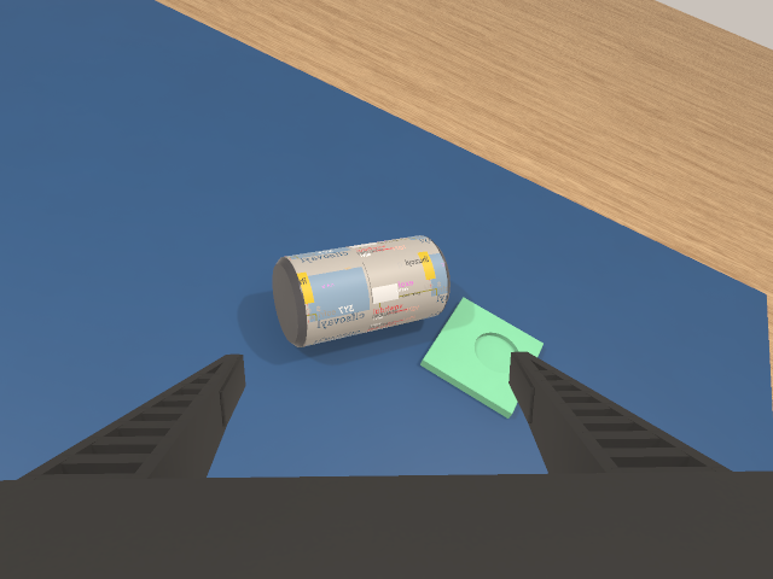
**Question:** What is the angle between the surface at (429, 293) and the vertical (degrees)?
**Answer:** 30

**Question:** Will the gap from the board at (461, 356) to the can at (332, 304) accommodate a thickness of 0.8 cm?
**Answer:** yep

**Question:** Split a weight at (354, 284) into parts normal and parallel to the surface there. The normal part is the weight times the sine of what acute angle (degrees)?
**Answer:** 61

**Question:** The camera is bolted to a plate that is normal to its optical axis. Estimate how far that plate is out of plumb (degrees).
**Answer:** 48

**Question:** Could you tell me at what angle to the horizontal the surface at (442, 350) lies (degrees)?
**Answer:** 0

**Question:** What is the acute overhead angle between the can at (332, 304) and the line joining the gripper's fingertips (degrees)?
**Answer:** 23

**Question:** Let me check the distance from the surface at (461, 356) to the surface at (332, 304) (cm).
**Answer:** 11.9

